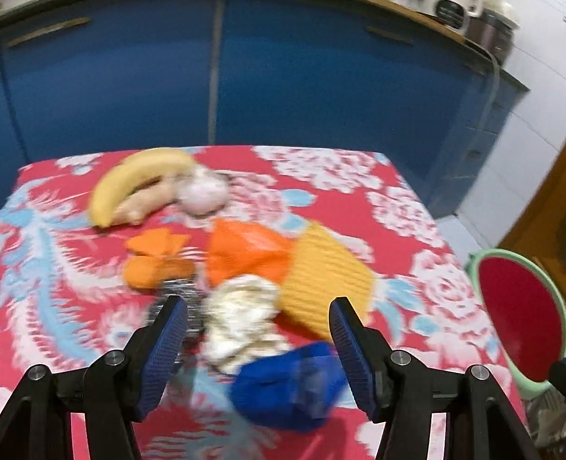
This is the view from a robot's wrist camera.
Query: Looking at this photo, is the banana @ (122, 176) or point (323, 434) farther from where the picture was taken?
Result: the banana @ (122, 176)
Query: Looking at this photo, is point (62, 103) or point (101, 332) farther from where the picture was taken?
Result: point (62, 103)
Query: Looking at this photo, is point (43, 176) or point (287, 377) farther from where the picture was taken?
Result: point (43, 176)
